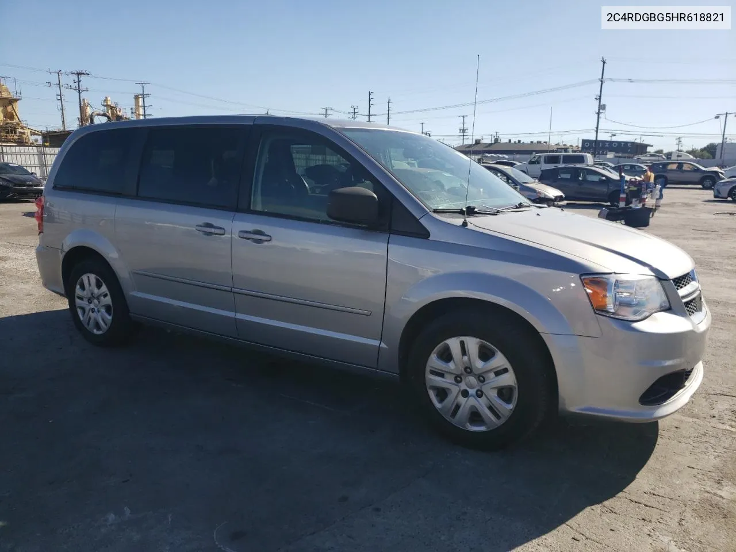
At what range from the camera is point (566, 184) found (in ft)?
76.8

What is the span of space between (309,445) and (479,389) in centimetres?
104

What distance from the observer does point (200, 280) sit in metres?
4.21

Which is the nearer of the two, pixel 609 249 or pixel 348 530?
pixel 348 530

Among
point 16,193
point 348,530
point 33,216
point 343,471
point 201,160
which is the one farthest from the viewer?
point 16,193

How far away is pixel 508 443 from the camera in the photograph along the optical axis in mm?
3223

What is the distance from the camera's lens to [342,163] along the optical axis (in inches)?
148

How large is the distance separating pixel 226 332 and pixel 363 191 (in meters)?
1.56

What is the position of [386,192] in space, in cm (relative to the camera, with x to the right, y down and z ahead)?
(11, -50, 350)

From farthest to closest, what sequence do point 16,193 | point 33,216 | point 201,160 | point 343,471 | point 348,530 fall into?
point 16,193, point 33,216, point 201,160, point 343,471, point 348,530

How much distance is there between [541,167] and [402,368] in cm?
3178

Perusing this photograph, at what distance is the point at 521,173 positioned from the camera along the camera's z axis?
705 inches

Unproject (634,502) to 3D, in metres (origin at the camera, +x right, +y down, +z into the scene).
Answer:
(1.31, 1.12, 2.87)

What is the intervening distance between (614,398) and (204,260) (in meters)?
2.79

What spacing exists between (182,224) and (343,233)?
138 centimetres

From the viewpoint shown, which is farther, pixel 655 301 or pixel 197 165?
pixel 197 165

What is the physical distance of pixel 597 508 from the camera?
2.82 meters

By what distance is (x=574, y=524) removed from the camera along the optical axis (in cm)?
269

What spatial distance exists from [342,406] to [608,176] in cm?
2151

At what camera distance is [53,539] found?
2.55 meters

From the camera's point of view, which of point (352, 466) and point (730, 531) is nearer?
point (730, 531)

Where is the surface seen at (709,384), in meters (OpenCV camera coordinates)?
(2.56, 0.81, 4.36)

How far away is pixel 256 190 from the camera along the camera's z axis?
4.00 meters
